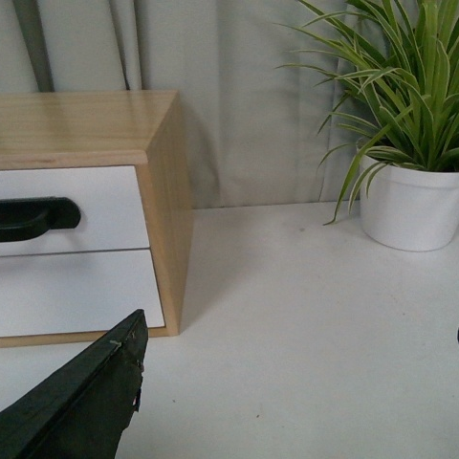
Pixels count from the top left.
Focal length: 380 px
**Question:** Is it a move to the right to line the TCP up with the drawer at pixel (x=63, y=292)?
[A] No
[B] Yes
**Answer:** A

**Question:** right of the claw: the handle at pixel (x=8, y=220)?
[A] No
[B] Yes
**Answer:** A

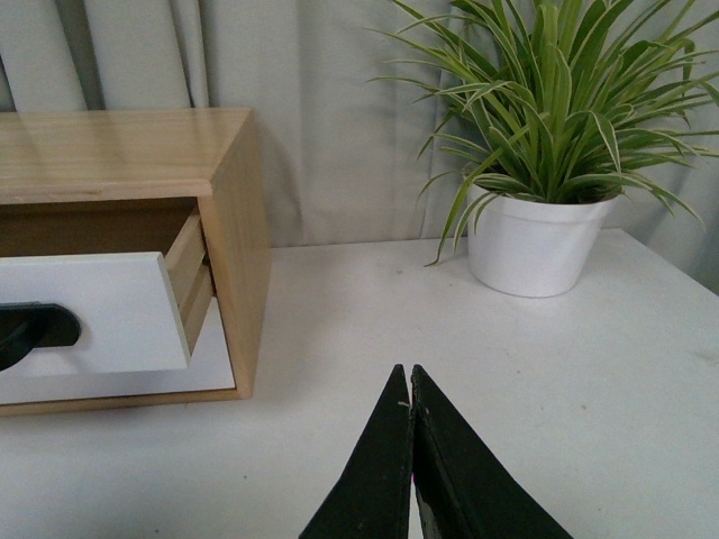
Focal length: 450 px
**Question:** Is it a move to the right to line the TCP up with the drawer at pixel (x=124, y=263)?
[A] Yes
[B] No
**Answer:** B

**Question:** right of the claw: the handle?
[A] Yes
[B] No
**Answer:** B

